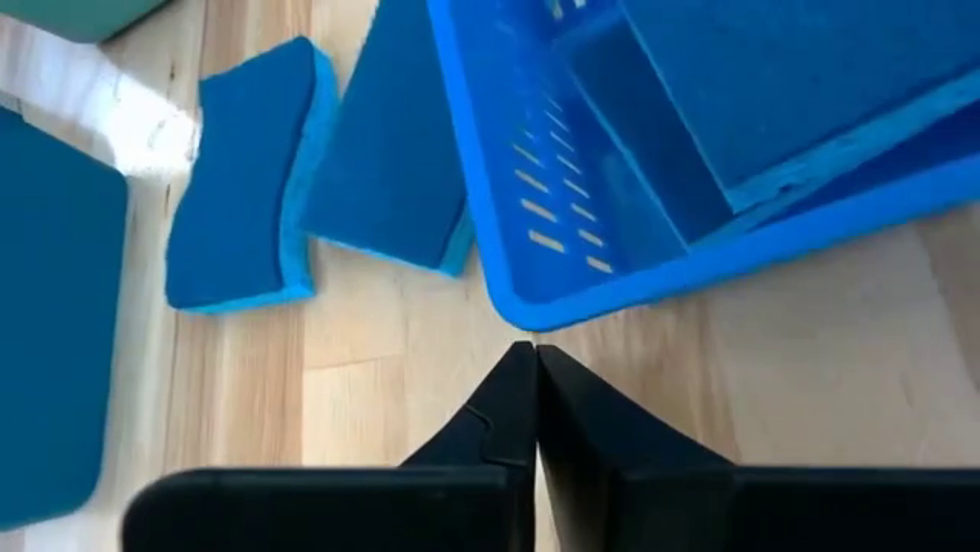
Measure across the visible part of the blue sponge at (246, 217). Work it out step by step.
Physical size ≈ 10.7 cm
Opposite edges: (235, 310), (267, 53)
Size in pixels = √((267 - 235)² + (310 - 53)²) = 259 px
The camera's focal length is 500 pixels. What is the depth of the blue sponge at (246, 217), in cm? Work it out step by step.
Depth = focal length · physical size / size in pixels = 500 · 10.7 / 259 = 20.7 cm
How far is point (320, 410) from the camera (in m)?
0.17
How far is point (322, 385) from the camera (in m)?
0.17
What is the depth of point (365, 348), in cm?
16.7
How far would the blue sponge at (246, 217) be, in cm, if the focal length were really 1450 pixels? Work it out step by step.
Depth = focal length · physical size / size in pixels = 1450 · 10.7 / 259 = 59.9 cm
